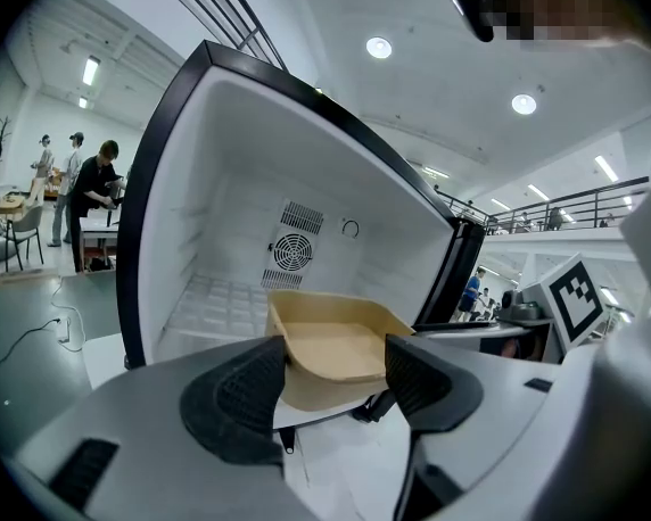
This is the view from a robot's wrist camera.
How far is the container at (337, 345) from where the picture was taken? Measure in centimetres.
14.6 cm
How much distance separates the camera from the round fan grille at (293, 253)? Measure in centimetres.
35.1 cm
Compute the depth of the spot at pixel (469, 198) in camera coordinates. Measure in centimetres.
449.8 cm
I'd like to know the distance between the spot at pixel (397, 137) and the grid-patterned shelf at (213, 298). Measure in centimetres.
616.9 cm
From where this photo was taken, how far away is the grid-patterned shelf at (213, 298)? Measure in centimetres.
24.1 cm
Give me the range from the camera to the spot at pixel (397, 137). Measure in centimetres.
435.9 cm
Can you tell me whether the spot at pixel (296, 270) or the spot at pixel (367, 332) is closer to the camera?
The spot at pixel (367, 332)
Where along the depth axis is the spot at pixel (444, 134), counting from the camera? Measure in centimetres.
343.4 cm
